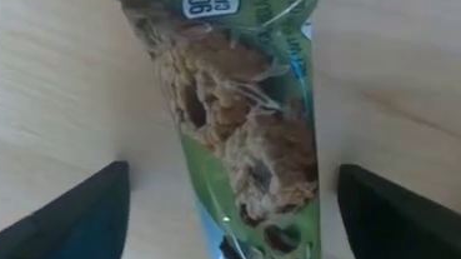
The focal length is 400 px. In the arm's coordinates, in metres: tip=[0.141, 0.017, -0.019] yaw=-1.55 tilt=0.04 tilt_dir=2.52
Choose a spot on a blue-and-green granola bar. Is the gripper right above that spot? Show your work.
Blue-and-green granola bar: pixel (246, 160)
Going straight down, the gripper lands at: (240, 182)
Error right in the image ≈ -0.001 m
Error up in the image ≈ 0.018 m
Image right, in the arm's axes = (cos(yaw), sin(yaw)) = (cos(-1.55), sin(-1.55)) = (0.021, -1.000)
Image up, in the arm's axes = (-sin(yaw), cos(yaw)) = (1.000, 0.021)
Move = error right * image right + error up * image up = -0.001 * (0.021, -1.000) + 0.018 * (1.000, 0.021) = (0.018, 0.001) m
New position = tip + move = (0.141, 0.017) + (0.018, 0.001) = (0.159, 0.018) m
Length of the move = sqrt(0.018^2 + 0.001^2) = 0.018 m
Lined up (within 0.02 m)? 0.018 < 0.02, so yes
